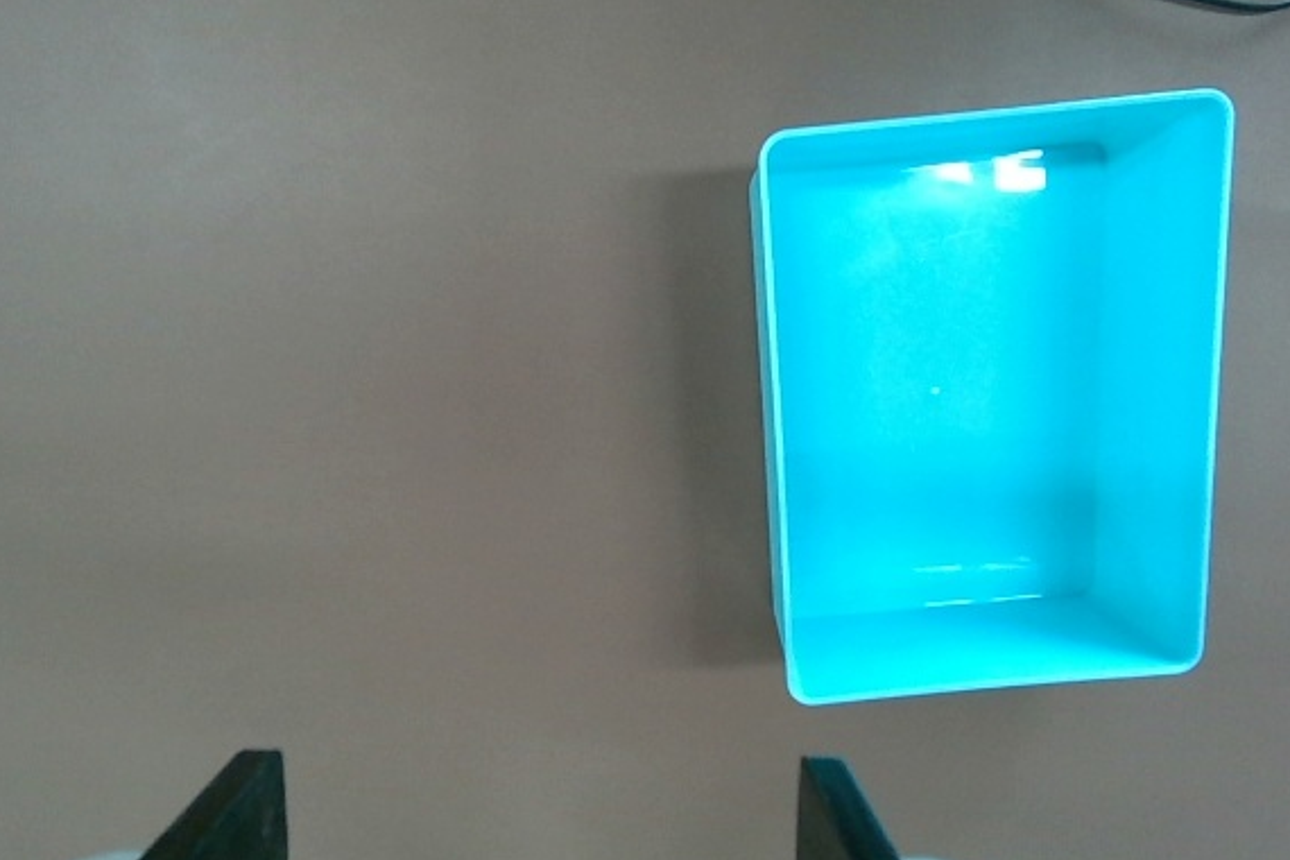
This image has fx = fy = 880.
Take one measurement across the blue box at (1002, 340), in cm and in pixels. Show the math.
Real size ≈ 31.8 cm
Opposite edges: (989, 111), (1022, 685)
Size in the image = √((1022 − 989)² + (685 − 111)²) = 575 px
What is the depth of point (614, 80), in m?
0.534
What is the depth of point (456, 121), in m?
0.540
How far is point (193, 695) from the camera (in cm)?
62.2
